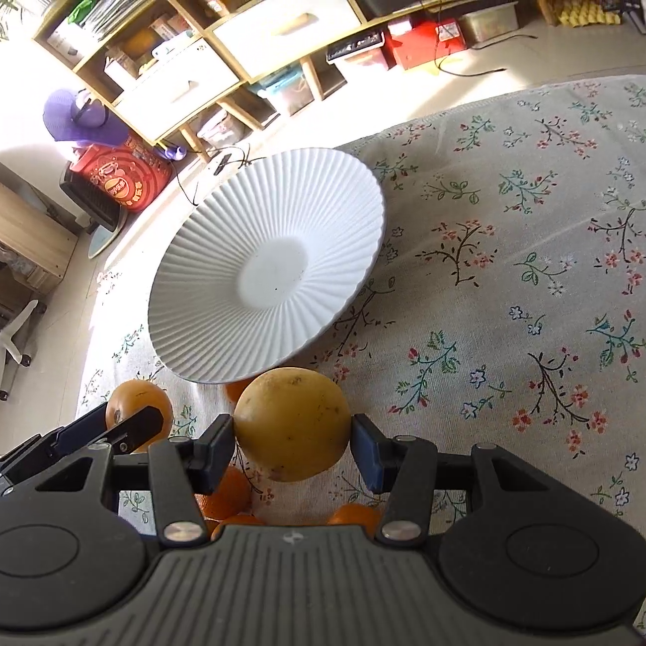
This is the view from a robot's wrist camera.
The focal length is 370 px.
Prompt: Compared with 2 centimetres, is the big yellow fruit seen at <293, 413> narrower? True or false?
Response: false

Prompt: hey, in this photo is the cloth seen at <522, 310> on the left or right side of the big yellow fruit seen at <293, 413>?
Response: right

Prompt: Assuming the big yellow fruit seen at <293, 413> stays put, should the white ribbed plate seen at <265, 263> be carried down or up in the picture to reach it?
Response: down

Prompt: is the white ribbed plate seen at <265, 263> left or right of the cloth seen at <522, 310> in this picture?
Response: left

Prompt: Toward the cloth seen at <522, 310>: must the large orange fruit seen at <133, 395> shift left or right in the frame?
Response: right

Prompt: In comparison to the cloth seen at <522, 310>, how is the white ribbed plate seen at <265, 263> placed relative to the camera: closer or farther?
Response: farther

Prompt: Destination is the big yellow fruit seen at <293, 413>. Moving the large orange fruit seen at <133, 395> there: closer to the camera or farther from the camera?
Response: closer

